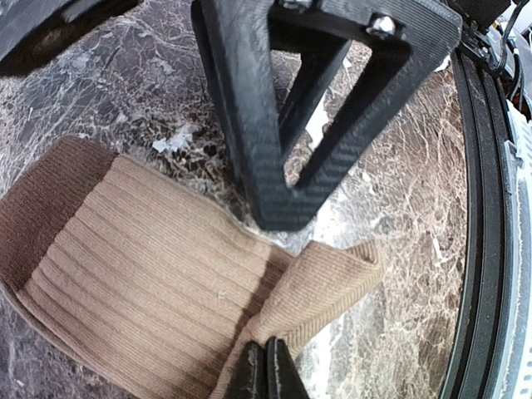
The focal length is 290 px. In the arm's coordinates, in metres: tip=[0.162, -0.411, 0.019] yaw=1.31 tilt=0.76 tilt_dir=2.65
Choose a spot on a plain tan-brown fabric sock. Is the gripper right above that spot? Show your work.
Plain tan-brown fabric sock: at (150, 287)
Going straight down, the gripper lands at: (260, 346)
Offset right in the picture ≈ -0.042 m
Offset up in the picture ≈ 0.023 m
Picture right, in the arm's axes = (cos(yaw), sin(yaw)) = (cos(1.31), sin(1.31)) = (0.258, 0.966)
Picture up, in the arm's axes = (-sin(yaw), cos(yaw)) = (-0.966, 0.258)
Move = offset right * picture right + offset up * picture up = -0.042 * (0.258, 0.966) + 0.023 * (-0.966, 0.258) = (-0.033, -0.035) m
New position = tip + move = (0.162, -0.411) + (-0.033, -0.035) = (0.129, -0.446) m
Length of the move = sqrt((-0.033)^2 + (-0.035)^2) = 0.048 m
Lined up (within 0.02 m)? 0.048 >= 0.02, so no
